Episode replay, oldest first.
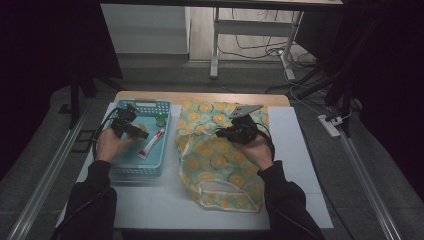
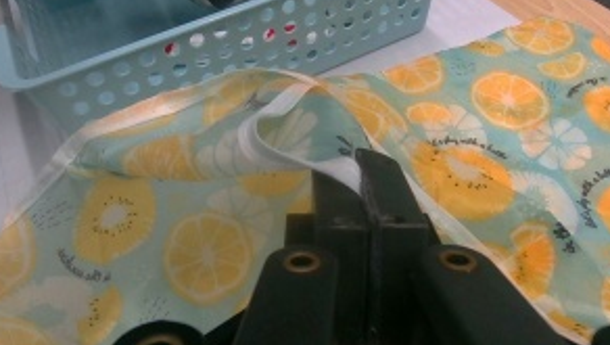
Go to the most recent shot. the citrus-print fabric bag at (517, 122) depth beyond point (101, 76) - 0.049 meters.
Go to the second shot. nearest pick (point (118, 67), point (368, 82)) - Point (118, 67).
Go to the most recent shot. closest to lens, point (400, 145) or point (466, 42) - Point (400, 145).
